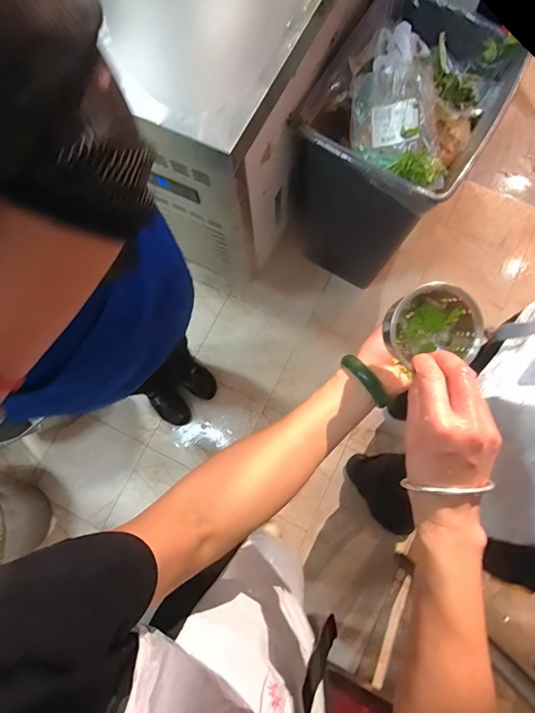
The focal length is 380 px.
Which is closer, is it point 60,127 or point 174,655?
point 60,127

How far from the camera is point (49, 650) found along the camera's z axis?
16.6cm

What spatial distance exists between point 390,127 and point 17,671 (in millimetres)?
1002

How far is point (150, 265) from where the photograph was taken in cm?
50.9

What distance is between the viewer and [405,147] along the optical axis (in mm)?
839

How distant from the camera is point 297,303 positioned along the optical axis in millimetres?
1402

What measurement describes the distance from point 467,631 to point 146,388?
1.14 metres

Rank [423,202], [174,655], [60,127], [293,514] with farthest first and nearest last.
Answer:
[293,514], [423,202], [174,655], [60,127]

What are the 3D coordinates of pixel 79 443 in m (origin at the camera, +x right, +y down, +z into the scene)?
(-0.650, 0.300, 1.331)

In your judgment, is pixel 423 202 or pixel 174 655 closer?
pixel 174 655

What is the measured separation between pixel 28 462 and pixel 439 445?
1.42 metres

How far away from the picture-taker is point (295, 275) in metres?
1.39

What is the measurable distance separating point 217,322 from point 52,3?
1194 mm

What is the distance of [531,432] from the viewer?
0.36m

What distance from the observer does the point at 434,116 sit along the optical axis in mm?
836

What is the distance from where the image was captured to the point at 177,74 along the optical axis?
143.0 centimetres

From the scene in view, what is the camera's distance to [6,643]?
159 millimetres

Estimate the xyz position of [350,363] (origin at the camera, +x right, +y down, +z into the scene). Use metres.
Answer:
(0.083, 0.007, 0.385)

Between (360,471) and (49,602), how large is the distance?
1167 mm

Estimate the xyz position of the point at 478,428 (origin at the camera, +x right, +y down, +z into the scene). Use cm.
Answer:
(14.7, 5.1, 26.9)

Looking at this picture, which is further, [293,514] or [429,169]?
[293,514]

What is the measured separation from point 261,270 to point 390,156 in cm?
59.1

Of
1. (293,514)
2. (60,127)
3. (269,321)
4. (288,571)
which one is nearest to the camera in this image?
(60,127)
